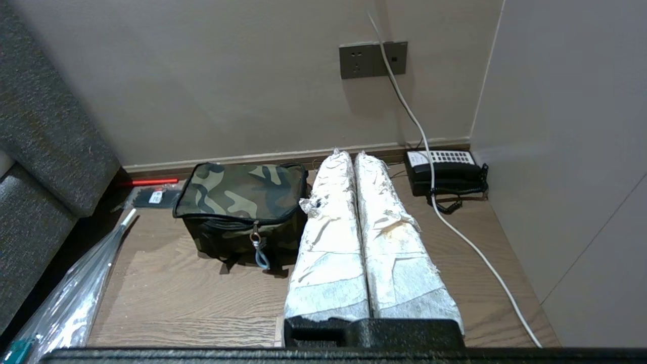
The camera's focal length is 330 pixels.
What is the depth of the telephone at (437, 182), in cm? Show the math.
Physical size ~ 21.7 cm
Edges: (409, 182), (486, 182)
Apparent size = 486 - 409 = 77 px
Depth = focal length * physical size / apparent size = 330 * 21.7 / 77 = 93.0 cm
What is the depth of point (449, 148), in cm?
106.1
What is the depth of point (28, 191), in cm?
76.8
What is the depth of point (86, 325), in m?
0.78
